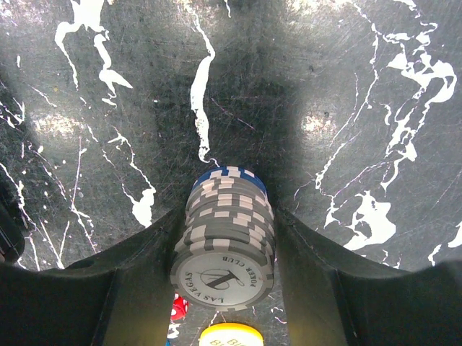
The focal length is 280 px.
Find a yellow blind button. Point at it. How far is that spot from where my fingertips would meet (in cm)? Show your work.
Where the fingertips would meet: at (228, 213), depth ≈ 14.9 cm
Yellow blind button: at (224, 334), depth ≈ 21.3 cm
Forward = object depth - fingertip depth = 21.3 - 14.9 = 6.4 cm
Right of the fingertips ≈ -0.4 cm
Down from the fingertips ≈ 10.1 cm
Straight-line distance = sqrt(forward^2 + right^2 + down^2) = sqrt(6.4^2 + (-0.4)^2 + 10.1^2) = 12.0 cm
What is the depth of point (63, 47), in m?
0.11
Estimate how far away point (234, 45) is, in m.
0.11
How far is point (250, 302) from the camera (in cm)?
11.4
